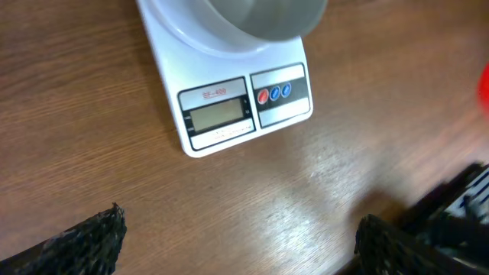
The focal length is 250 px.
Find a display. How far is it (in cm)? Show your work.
Pixel: (221, 113)
Endpoints: (192, 121), (242, 107)
Apparent size = sqrt((242 - 192)**2 + (121 - 107)**2) = 52 px
Physical size ~ 5.0 cm
Depth = focal length * physical size / apparent size = 250 * 5.0 / 52 = 24.0 cm
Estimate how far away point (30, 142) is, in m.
0.188
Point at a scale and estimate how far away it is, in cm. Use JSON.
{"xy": [237, 83], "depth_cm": 23.8}
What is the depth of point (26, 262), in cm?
5.7
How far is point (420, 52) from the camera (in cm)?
39.8
